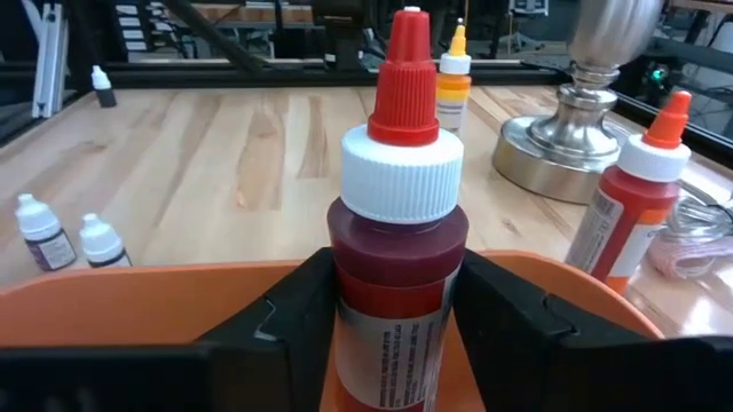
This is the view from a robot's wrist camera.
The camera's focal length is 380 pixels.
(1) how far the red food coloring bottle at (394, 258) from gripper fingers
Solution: 30 millimeters
